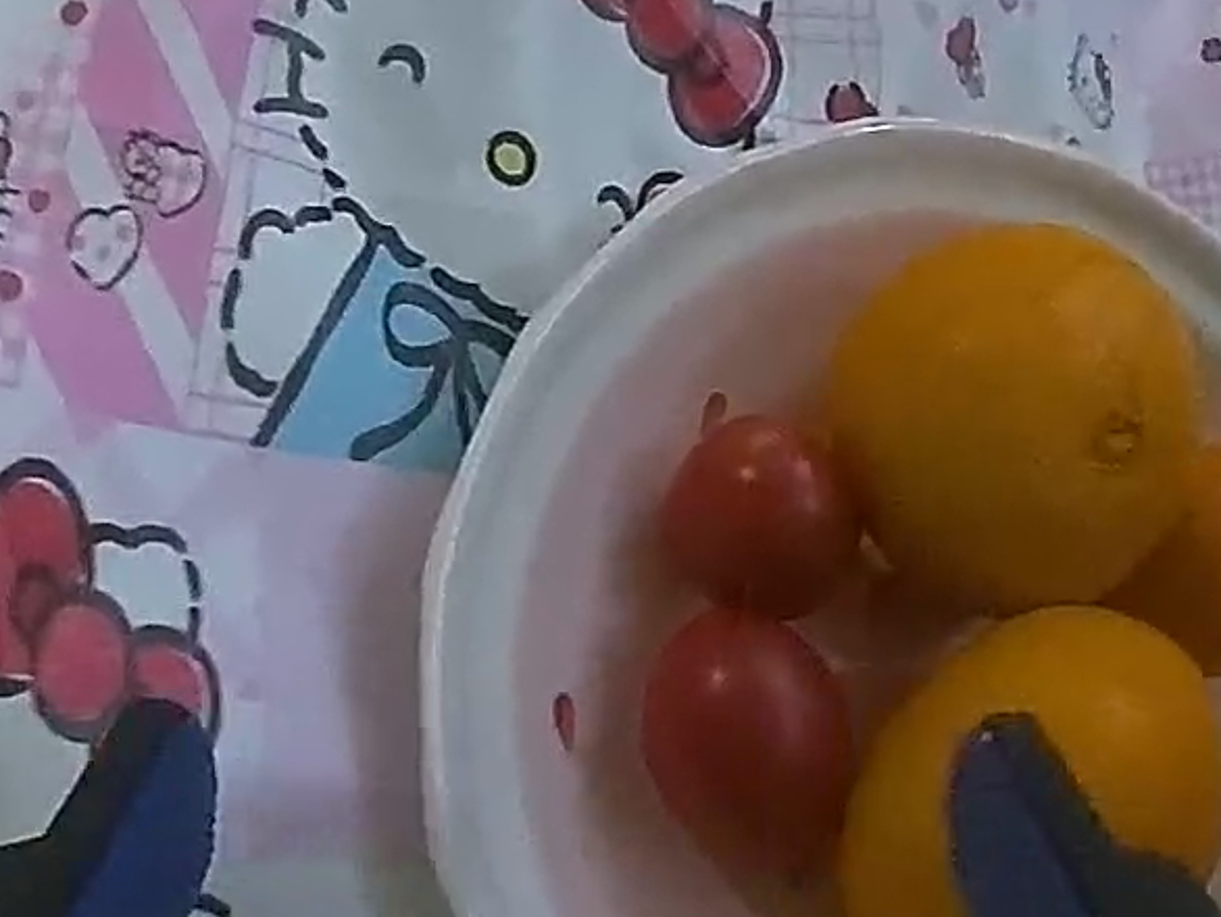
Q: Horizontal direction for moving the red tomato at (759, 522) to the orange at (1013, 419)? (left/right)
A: right
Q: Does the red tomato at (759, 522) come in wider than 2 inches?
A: no
